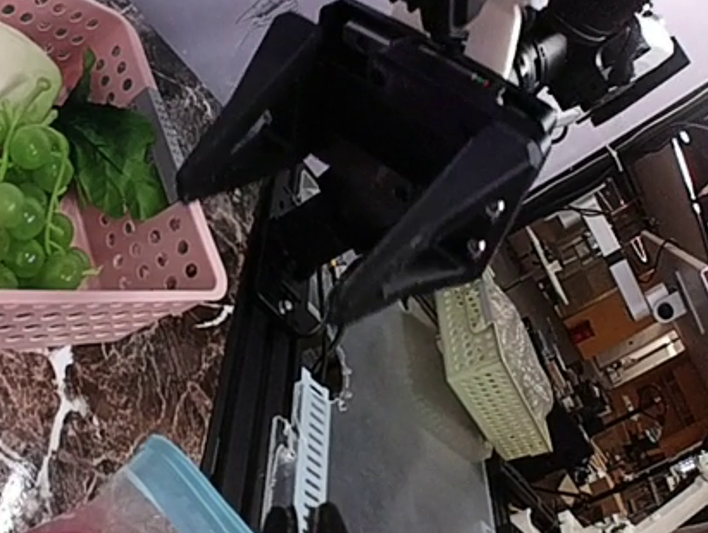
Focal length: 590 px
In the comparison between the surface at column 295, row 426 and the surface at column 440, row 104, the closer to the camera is the surface at column 440, row 104.
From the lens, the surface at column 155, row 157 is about 33 cm away.
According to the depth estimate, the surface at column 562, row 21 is 23 cm from the camera.
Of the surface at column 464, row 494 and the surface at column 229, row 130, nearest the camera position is the surface at column 229, row 130.
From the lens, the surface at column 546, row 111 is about 20 cm away.
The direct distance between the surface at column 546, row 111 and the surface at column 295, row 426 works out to 33 cm.
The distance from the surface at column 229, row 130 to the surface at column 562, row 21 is 15 cm.
